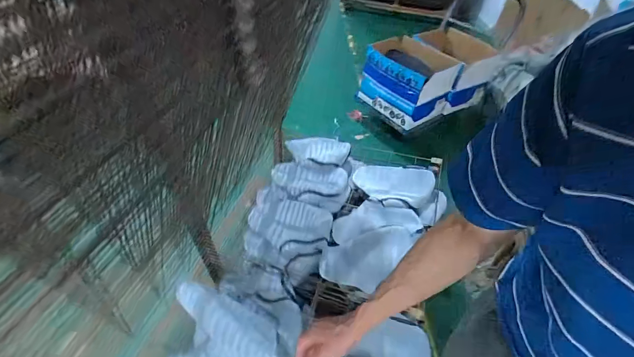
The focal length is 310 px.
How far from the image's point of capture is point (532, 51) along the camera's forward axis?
6.947ft

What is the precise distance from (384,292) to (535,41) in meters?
2.505

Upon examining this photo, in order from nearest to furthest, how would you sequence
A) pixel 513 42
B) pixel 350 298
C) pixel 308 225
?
pixel 350 298, pixel 308 225, pixel 513 42

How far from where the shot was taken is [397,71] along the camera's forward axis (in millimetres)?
1699

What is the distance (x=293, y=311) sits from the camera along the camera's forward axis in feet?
2.775

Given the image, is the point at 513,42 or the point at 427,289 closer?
the point at 427,289

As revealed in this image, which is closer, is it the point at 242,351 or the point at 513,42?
the point at 242,351

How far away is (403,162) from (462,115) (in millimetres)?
1008

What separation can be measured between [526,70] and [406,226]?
1842 mm

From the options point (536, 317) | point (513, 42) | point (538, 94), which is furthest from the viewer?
point (513, 42)

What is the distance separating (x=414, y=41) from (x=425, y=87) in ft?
1.264

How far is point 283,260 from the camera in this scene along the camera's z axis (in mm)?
956

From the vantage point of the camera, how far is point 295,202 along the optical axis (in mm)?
1065

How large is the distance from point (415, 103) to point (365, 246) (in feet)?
3.398

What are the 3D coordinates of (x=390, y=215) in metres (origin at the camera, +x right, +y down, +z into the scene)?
(0.245, 0.122, 1.021)

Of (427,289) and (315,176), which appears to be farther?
(315,176)

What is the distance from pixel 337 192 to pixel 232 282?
444mm

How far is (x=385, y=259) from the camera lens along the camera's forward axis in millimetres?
911

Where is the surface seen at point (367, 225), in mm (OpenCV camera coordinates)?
(167, 157, 1018)

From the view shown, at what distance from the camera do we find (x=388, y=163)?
3.919 feet

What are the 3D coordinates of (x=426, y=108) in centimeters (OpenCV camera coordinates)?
(63.0, -40.1, 175.6)

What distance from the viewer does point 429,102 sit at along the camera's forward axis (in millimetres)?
1743

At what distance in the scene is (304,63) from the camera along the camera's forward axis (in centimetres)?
95.8
